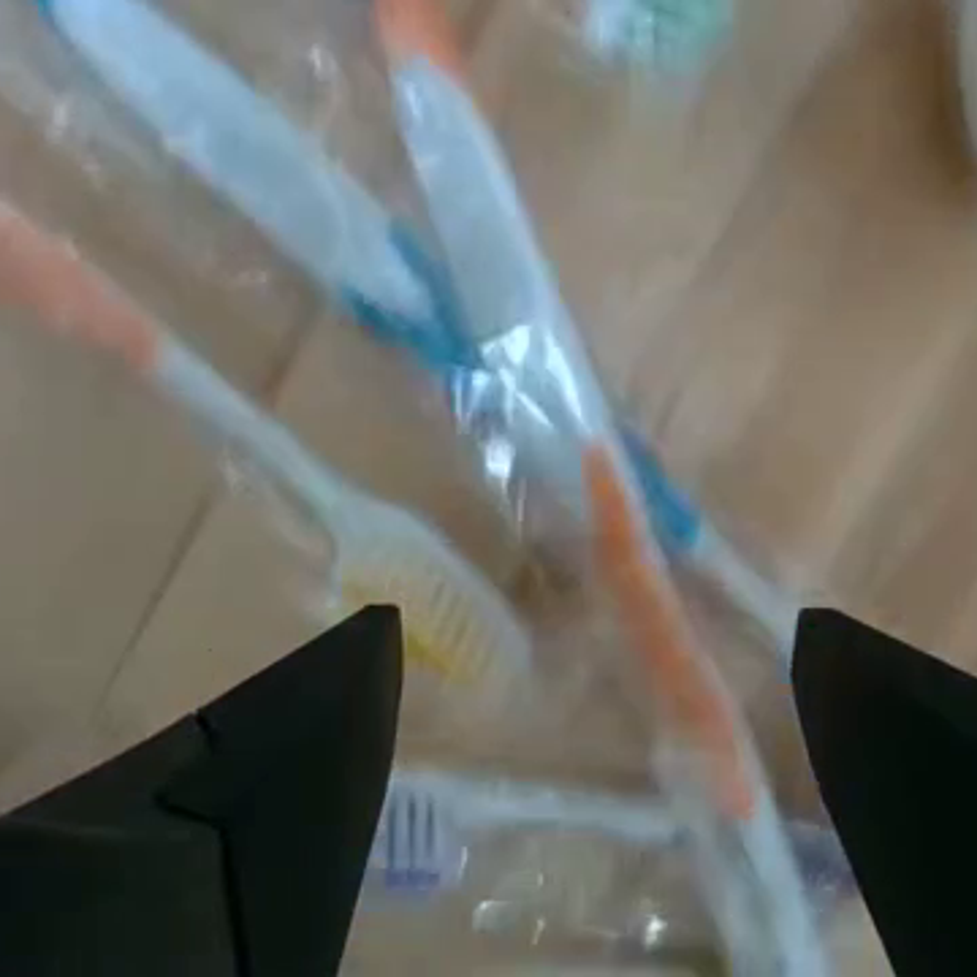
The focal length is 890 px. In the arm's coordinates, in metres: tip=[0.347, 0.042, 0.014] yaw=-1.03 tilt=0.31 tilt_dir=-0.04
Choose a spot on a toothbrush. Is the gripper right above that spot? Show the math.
Toothbrush: at (397, 565)
Spot straight below the gripper: (557, 596)
Gap right in the image ≈ -0.025 m
Gap up in the image ≈ 0.005 m
Image right, in the arm's axes = (cos(yaw), sin(yaw)) = (cos(-1.03), sin(-1.03)) = (0.515, -0.857)
Image up, in the arm's axes = (-sin(yaw), cos(yaw)) = (0.857, 0.515)
Move = gap right × image right + gap up × image up = -0.025 × (0.515, -0.857) + 0.005 × (0.857, 0.515) = (-0.009, 0.024) m
Goal = tip + move = (0.347, 0.042) + (-0.009, 0.024) = (0.338, 0.066) m
Distance to move = √((-0.009)² + 0.024²) = 0.026 m
Lined up (within 0.02 m)? 0.026 ≥ 0.02, so no
